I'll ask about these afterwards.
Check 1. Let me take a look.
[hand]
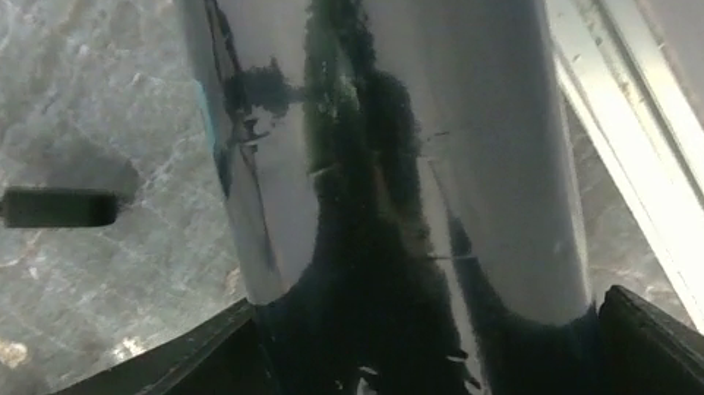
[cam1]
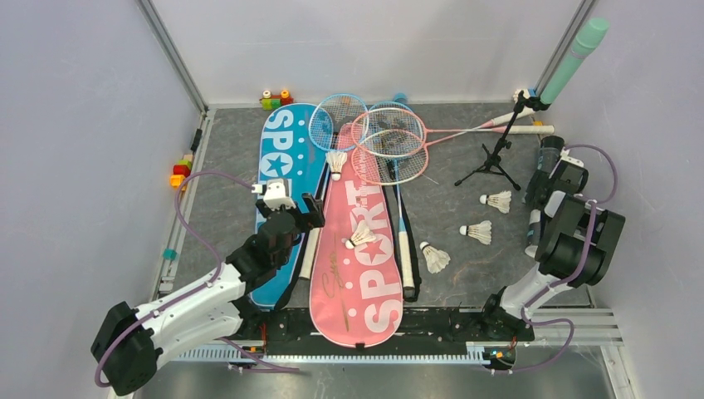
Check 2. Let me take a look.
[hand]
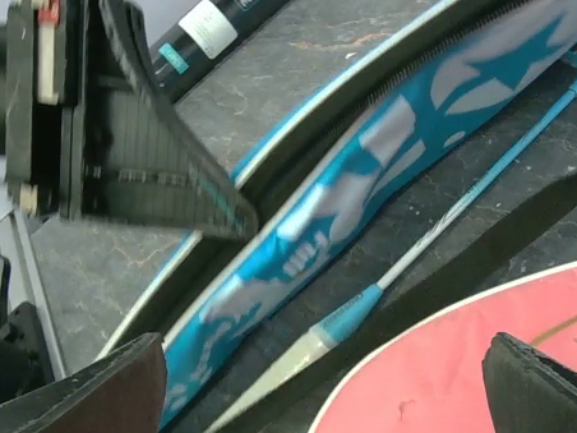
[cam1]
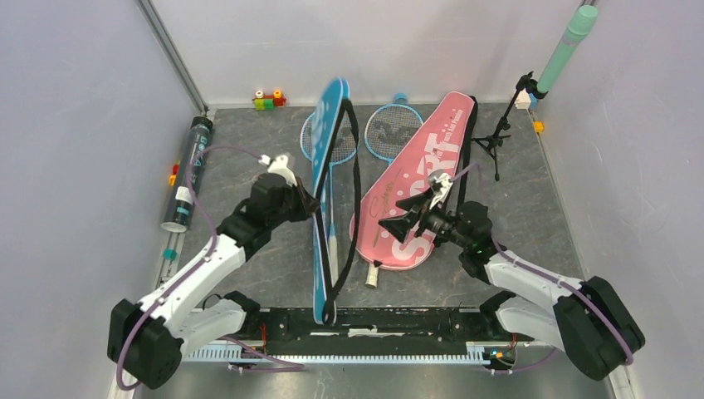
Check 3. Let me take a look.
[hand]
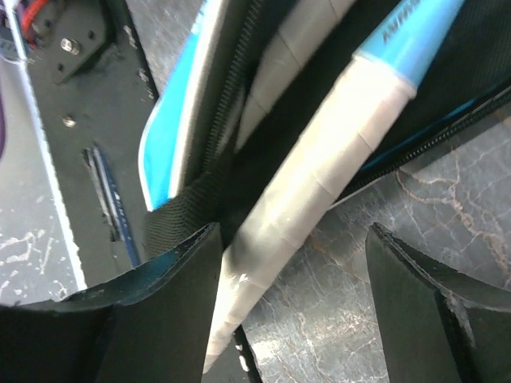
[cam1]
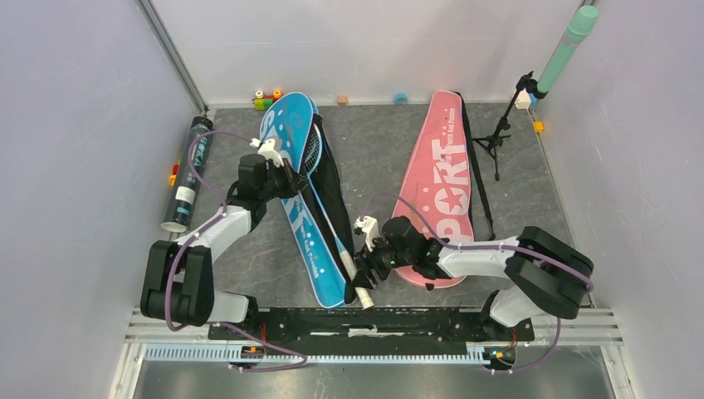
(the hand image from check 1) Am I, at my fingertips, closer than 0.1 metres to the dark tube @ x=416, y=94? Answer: Yes
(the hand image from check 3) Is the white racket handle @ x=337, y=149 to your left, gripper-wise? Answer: No
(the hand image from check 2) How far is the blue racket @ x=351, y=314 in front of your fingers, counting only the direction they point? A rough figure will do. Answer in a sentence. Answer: The blue racket @ x=351, y=314 lies ahead of the gripper tips, along the gripper axis, by 0.12 metres.
